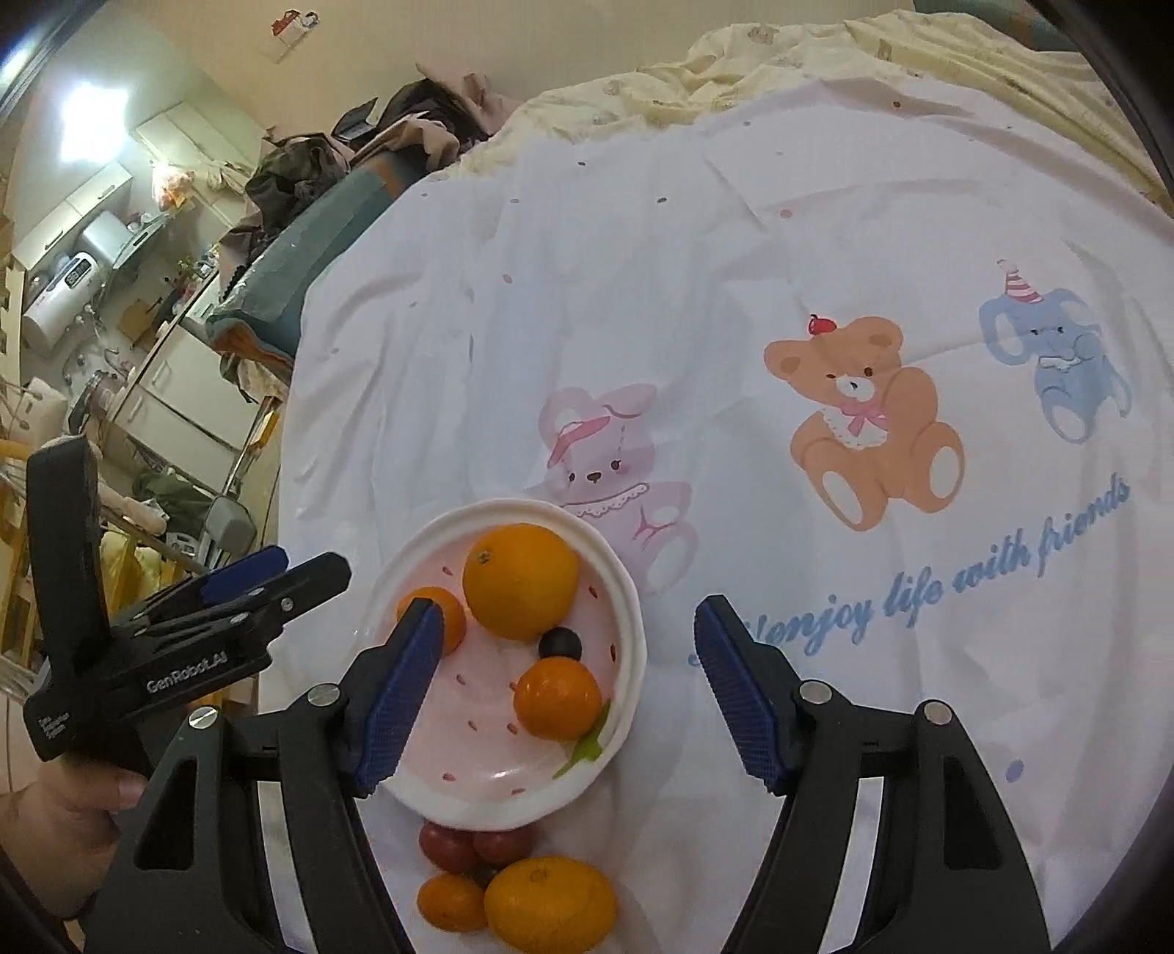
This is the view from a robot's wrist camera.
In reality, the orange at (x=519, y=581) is 6.0 centimeters wide.
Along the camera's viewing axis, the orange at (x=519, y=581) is 22.3 centimeters out.
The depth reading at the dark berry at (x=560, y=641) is 23.3 centimeters.
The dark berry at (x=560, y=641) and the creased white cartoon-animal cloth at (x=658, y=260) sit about 30.1 centimeters from each other.
